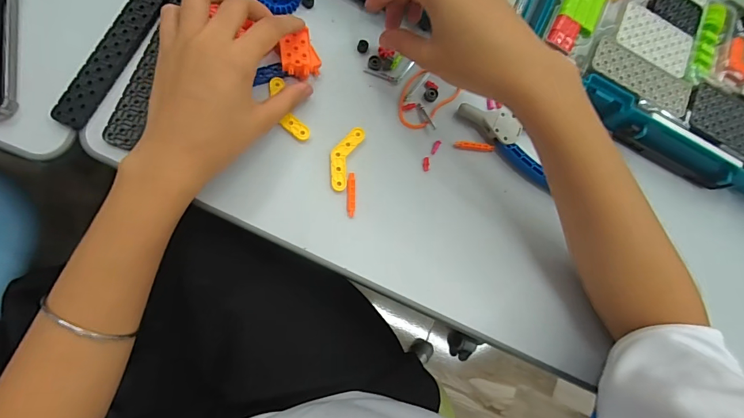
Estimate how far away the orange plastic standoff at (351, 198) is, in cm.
34.0
